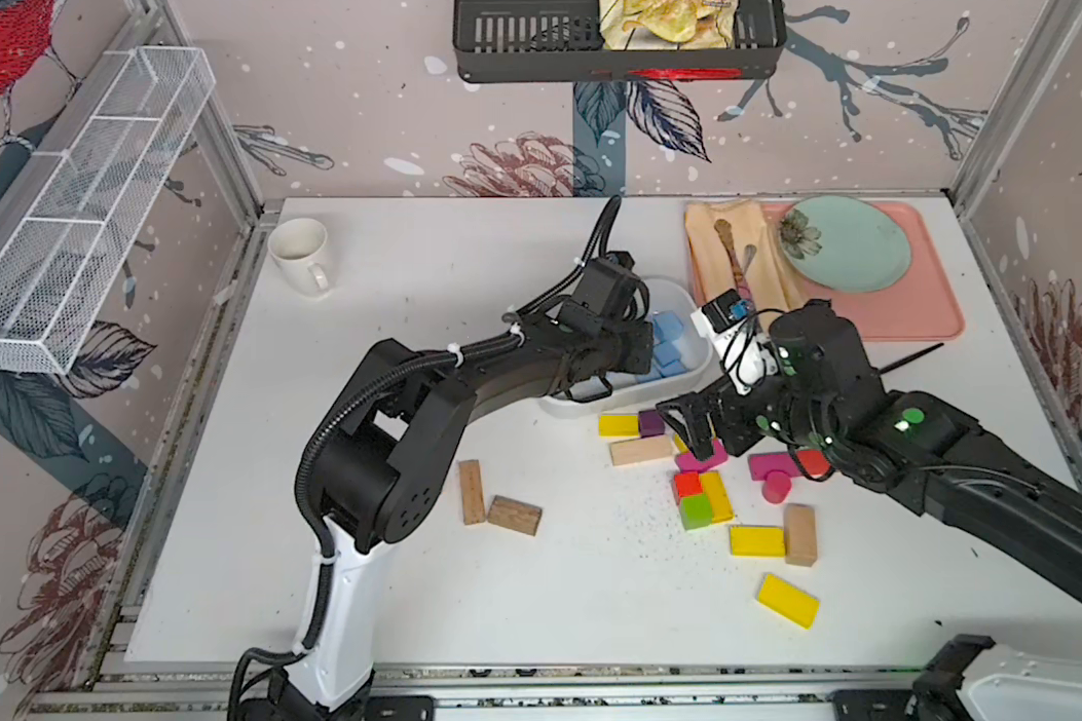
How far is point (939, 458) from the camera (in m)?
0.538
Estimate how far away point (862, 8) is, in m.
1.018
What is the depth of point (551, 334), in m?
0.739
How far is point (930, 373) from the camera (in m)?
1.023
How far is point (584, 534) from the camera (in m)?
0.877
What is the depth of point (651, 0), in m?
0.889
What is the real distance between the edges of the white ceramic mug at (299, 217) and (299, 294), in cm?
11.0
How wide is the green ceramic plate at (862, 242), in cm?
13.8
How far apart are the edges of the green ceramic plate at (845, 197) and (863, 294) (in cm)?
17.9
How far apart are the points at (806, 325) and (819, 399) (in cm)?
6.1
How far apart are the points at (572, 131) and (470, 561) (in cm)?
64.4
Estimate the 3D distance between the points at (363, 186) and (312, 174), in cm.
8.1
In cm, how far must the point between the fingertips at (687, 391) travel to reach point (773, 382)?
12.5
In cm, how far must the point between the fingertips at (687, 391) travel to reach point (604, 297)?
13.6
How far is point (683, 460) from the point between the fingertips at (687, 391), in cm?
17.3
